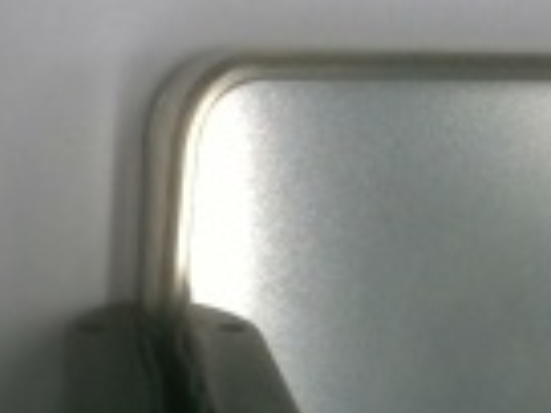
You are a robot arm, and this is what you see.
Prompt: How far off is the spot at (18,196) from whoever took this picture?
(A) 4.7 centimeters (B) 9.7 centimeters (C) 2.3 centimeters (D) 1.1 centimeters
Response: B

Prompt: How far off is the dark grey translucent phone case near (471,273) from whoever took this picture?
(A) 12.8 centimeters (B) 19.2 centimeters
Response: A

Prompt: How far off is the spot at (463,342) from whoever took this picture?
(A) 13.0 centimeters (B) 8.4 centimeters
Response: A

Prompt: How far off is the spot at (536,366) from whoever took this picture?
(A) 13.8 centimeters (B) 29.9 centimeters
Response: A

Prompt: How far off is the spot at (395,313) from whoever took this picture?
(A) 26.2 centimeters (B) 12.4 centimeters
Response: B

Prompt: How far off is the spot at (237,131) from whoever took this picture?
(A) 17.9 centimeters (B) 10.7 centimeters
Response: B

